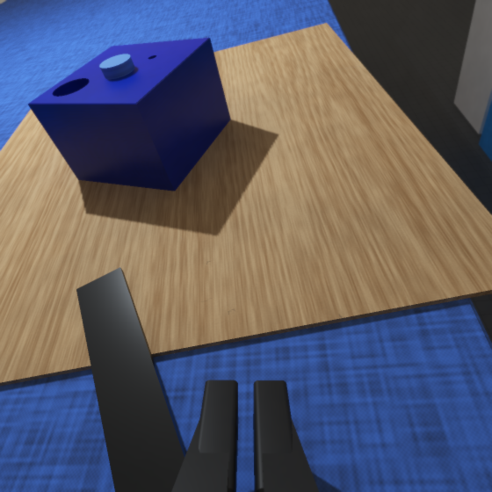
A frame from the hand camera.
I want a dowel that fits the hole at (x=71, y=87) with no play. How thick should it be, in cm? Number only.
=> 2.4
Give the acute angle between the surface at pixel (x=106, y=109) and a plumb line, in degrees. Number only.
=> 0
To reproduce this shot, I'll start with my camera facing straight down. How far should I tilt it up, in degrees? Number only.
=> 44
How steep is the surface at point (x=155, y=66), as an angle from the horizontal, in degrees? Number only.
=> 0
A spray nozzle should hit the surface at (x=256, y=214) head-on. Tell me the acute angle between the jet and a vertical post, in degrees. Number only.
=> 0
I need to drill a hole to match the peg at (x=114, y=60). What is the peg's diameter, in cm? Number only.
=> 2.0
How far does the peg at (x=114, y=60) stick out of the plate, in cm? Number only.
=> 0.7
